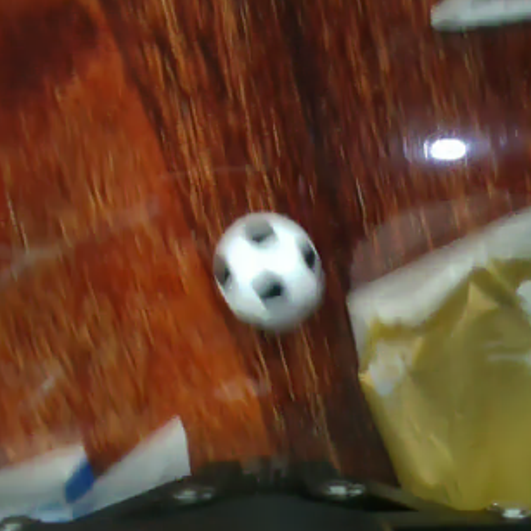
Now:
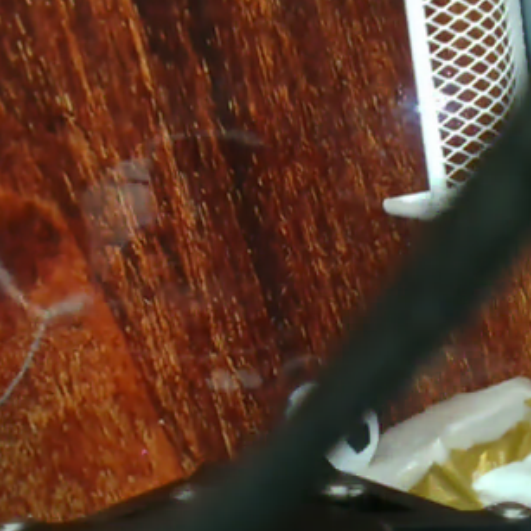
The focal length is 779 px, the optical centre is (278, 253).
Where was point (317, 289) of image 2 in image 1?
[358, 108]
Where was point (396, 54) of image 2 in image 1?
out of view
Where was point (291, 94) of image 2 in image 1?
out of view
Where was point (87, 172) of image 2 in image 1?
out of view
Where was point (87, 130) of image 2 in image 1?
out of view
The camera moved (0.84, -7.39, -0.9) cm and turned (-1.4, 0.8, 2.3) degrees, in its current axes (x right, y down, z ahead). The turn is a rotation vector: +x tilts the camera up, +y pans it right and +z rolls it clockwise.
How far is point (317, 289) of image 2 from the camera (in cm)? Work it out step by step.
In image 1: (358, 108)
Lens distortion: small
Corrected for the turn = (358, 108) rotated by (1.4, -0.8, -2.3) degrees = (341, 86)
Disparity in y = 86 - 289 = -203 px
Pixels from centre = 86 - 253 = -167 px
Depth = (focal length × move down - pixels from centre × move ahead) / disparity = (779 × (-7.39) - (-167) × (-0.9)) / (-203) = (-5756.81 - 150.3) / (-203) = -5907.11 / (-203) = 29.1 cm
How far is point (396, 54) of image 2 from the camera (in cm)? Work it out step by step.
In image 1: out of view, so can't triangulate
Depth by eye ≈ 28.6 cm
